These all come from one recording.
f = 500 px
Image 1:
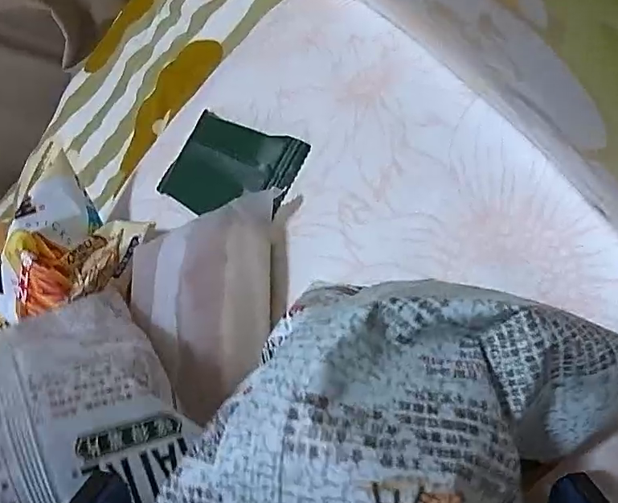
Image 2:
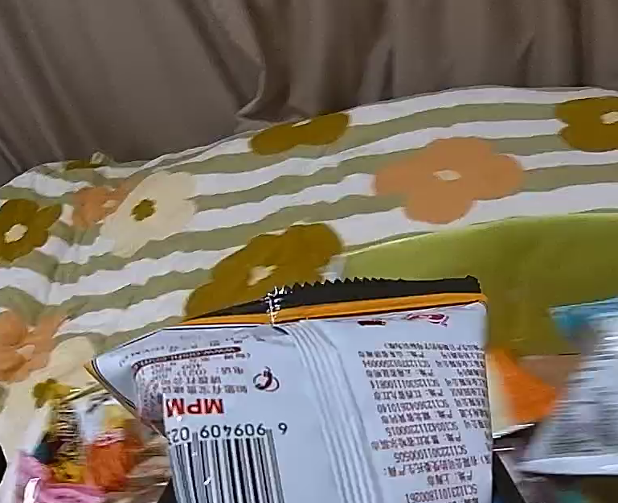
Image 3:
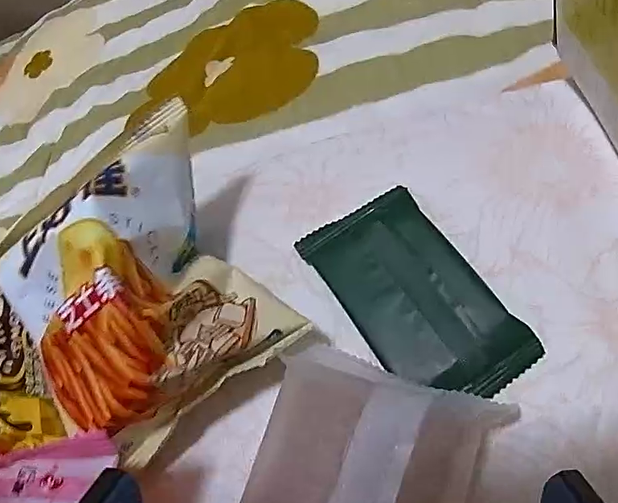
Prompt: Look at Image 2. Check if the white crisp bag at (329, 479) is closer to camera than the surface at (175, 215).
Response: Yes.

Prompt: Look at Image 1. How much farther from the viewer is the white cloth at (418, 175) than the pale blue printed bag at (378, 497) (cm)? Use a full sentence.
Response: Relative to the pale blue printed bag at (378, 497), the white cloth at (418, 175) is further back by 10.1 centimetres.

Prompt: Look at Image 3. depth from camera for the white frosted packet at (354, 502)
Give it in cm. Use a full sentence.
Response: The distance between the camera and the white frosted packet at (354, 502) comes out to 12.4 centimetres.

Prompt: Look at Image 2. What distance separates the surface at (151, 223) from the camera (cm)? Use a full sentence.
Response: By my estimate, the surface at (151, 223) is 113.9 centimetres from the camera.

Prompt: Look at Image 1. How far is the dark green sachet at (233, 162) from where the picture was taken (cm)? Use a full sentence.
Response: Along the camera's viewing axis, the dark green sachet at (233, 162) is 24.2 centimetres out.

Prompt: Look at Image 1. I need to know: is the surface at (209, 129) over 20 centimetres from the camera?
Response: Yes.

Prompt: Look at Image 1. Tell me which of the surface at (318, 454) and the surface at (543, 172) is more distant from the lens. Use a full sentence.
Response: For the surface at (318, 454) versus the surface at (543, 172), the deeper object is the surface at (543, 172).

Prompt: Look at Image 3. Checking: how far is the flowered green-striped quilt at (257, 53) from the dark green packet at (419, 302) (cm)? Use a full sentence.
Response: The flowered green-striped quilt at (257, 53) and the dark green packet at (419, 302) are 52.3 centimetres apart.

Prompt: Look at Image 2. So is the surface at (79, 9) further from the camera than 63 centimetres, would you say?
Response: Yes.

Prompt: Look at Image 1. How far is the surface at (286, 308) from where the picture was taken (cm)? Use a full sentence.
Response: The depth of the surface at (286, 308) is 19.6 centimetres.

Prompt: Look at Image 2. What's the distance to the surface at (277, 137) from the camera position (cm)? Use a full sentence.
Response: The surface at (277, 137) is at a depth of 126.3 centimetres.

